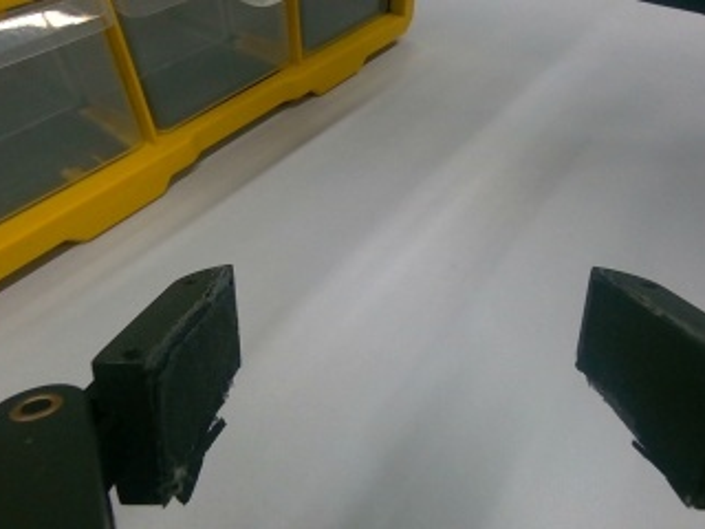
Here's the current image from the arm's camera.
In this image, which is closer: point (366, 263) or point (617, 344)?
point (617, 344)

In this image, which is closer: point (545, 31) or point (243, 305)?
point (243, 305)

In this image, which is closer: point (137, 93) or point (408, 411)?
point (408, 411)

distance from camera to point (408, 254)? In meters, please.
0.25 metres

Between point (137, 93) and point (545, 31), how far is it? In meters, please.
0.37 metres

